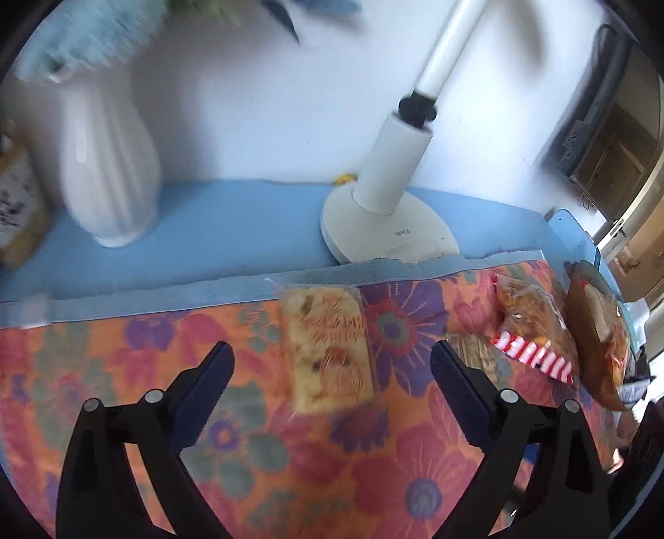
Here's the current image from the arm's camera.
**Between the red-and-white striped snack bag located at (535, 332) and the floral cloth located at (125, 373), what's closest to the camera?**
The floral cloth is nearer.

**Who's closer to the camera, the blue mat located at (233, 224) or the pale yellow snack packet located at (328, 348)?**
It looks like the pale yellow snack packet is nearer.

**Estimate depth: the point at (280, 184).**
27.2 cm.

